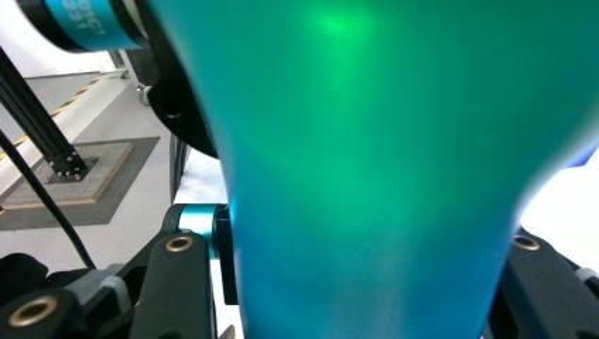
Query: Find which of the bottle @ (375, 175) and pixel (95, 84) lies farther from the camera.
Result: Pixel (95, 84).
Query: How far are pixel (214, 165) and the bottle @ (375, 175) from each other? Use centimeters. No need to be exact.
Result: 31 centimeters.
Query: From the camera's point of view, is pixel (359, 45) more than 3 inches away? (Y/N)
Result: N.
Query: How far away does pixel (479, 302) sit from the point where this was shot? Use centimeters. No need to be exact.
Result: 6 centimeters.
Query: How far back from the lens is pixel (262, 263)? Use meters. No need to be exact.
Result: 0.06 meters.
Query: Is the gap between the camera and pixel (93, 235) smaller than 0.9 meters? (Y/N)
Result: N.
